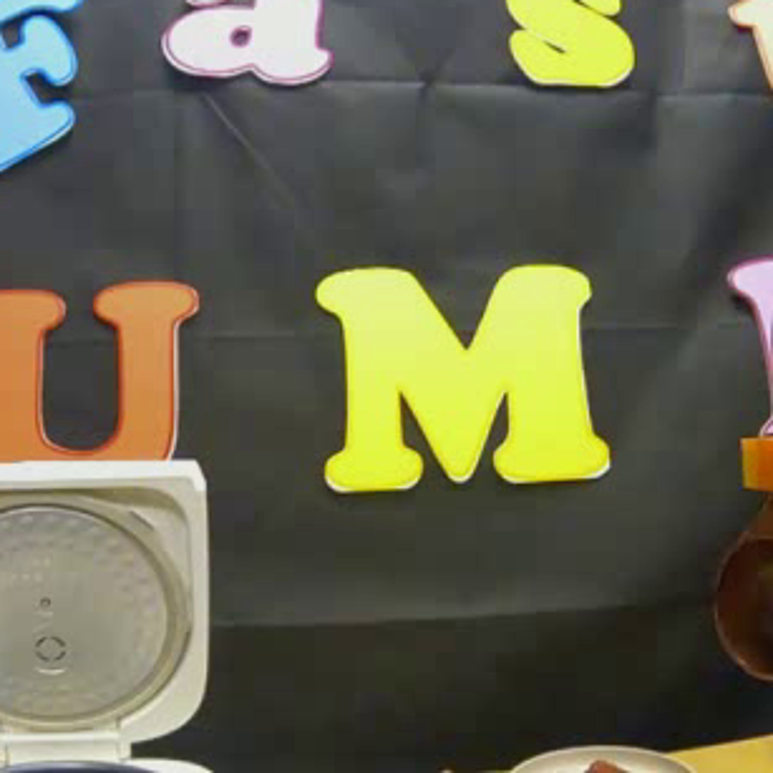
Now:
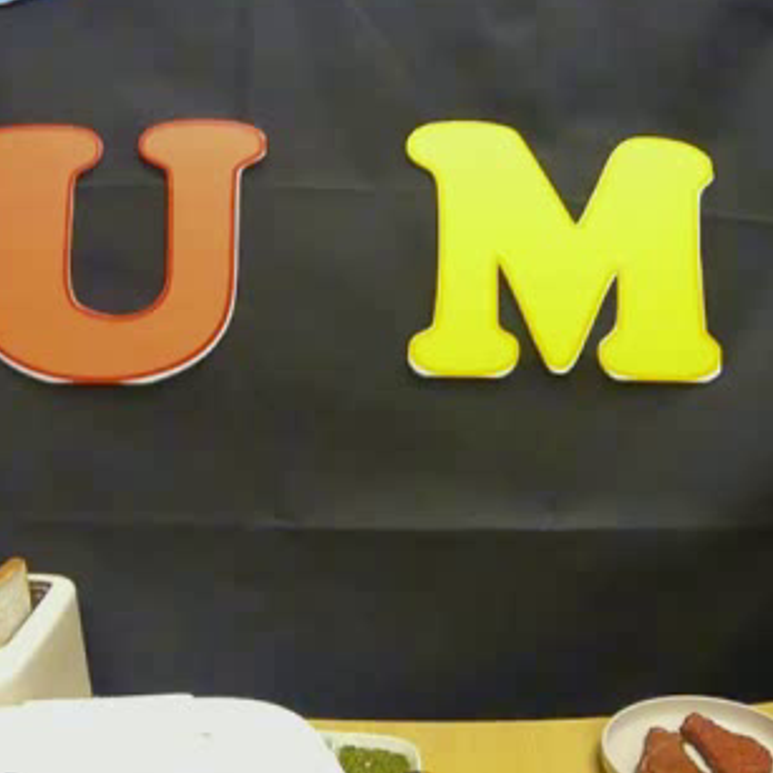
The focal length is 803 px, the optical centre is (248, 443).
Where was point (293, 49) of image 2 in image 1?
[219, 213]
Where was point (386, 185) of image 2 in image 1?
[301, 330]
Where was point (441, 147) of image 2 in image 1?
[346, 294]
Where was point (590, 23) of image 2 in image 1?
[474, 166]
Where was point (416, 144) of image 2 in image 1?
[325, 293]
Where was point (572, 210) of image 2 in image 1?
[463, 338]
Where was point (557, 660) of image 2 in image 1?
[471, 726]
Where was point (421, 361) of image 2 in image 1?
[337, 480]
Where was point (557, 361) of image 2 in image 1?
[457, 471]
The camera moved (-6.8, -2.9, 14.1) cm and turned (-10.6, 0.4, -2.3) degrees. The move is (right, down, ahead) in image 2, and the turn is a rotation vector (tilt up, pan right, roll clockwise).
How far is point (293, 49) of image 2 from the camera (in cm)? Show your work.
Same point in image 1: (219, 213)
Lens distortion: too large to triangulate
Depth by eye ≈ 68.0 cm
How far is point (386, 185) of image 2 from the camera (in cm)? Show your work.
Same point in image 1: (301, 330)
Lens distortion: too large to triangulate
Depth by eye ≈ 69.5 cm
